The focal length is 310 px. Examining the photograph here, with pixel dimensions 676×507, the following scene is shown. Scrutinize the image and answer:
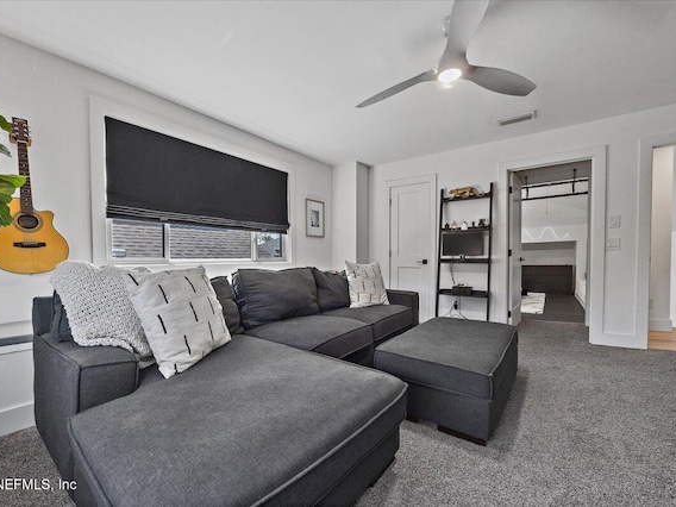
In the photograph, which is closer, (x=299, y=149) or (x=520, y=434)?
(x=520, y=434)

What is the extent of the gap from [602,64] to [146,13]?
3.17 meters

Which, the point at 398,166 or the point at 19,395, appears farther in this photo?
the point at 398,166

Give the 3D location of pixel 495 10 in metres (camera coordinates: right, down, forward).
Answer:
(0.91, -1.41, 1.82)

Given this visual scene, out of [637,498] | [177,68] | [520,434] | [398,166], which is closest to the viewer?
[637,498]

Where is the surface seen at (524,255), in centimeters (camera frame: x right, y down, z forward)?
(517, 5, 878)

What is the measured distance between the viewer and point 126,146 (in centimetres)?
240

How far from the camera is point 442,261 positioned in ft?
13.9

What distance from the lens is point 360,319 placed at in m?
2.58

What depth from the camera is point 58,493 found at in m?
1.24

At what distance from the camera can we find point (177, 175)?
9.07 feet

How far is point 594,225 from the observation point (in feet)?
11.4

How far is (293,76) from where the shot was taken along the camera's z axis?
241cm

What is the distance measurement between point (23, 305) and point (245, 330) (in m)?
1.37

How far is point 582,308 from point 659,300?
180 centimetres

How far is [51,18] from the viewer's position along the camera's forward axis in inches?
67.9

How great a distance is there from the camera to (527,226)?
8436 mm

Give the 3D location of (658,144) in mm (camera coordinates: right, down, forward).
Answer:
(3172, -1081, 3180)

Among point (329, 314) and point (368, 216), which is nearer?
point (329, 314)

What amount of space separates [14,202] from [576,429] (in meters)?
3.50

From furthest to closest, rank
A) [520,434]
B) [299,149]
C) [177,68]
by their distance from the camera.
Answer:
[299,149], [177,68], [520,434]

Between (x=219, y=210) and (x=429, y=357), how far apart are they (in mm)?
2479

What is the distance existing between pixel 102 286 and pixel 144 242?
1357 millimetres
